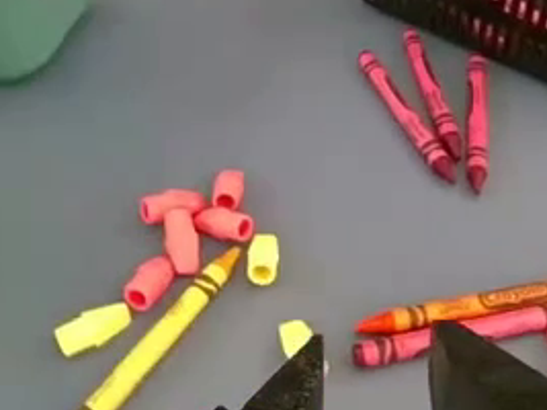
Distance to the surface at (437,101) exceeds distance to the orange crayon at (478,300) by how much?
74 millimeters
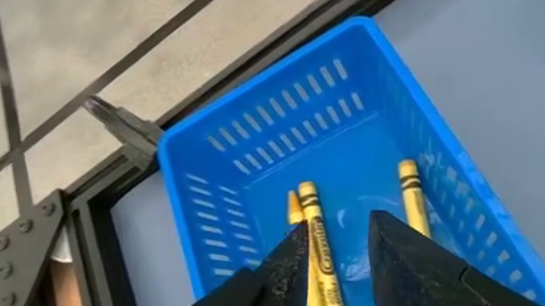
Distance to the surface at (177,37) exceeds distance to the surface at (535,43) by how much?
1333 millimeters
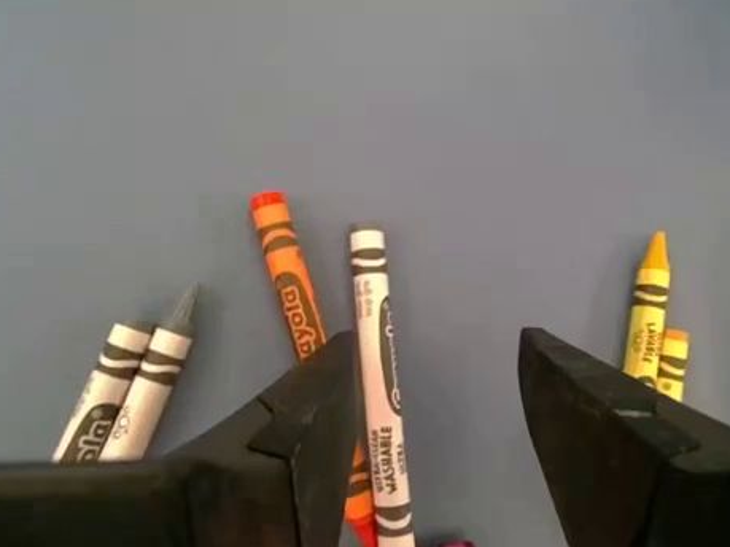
Distance to the surface at (681,48) exceeds distance to the orange crayon at (285,283) by how much?
42 millimeters
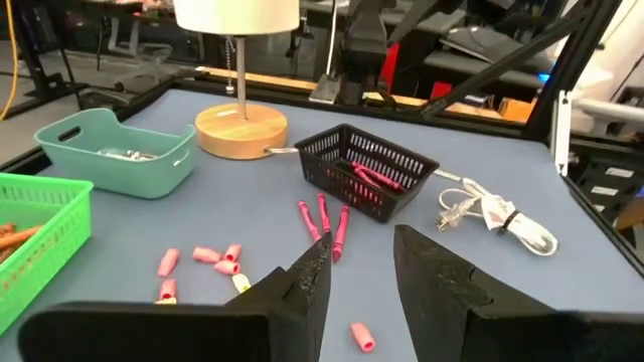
Distance to the surface at (549,180) exceeds distance to the surface at (38,211) by how much?
206 millimeters
